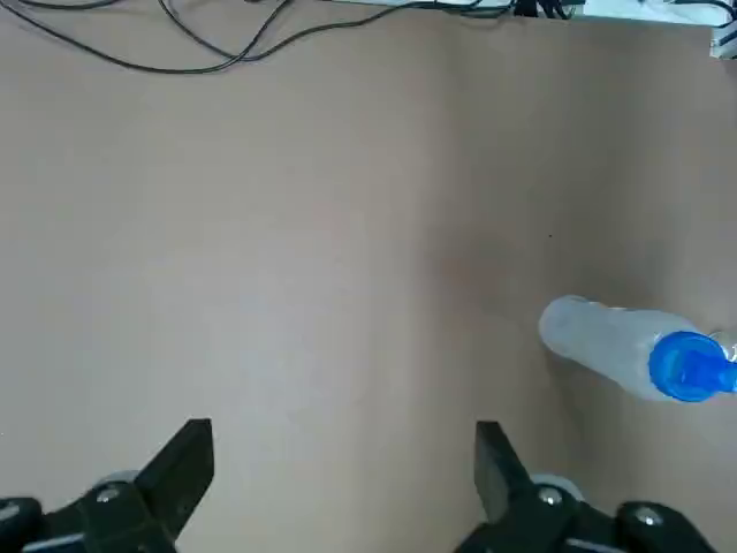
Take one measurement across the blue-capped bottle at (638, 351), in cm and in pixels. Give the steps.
Actual span ≈ 8.3 cm
Edges: (631, 392), (646, 310)
Apparent span = √((646 - 631)² + (392 - 310)²) = 83 px
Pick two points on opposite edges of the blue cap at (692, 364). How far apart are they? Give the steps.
Actual span ≈ 6.0 cm
Edges: (692, 332), (692, 401)
Apparent span = 401 - 332 = 69 px
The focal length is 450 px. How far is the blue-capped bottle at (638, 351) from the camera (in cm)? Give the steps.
Distance = focal length · actual span / apparent span = 450 · 8.3 / 83 = 45.0 cm
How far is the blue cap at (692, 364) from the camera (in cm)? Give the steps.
Distance = focal length · actual span / apparent span = 450 · 6.0 / 69 = 39.1 cm
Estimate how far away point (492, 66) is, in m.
0.615
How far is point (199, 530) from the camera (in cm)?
63.8
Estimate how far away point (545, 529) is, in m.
0.084
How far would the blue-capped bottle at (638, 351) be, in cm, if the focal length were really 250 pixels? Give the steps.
Distance = focal length · actual span / apparent span = 250 · 8.3 / 83 = 25.0 cm
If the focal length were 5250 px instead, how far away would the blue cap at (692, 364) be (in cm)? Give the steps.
Distance = focal length · actual span / apparent span = 5250 · 6.0 / 69 = 456.5 cm
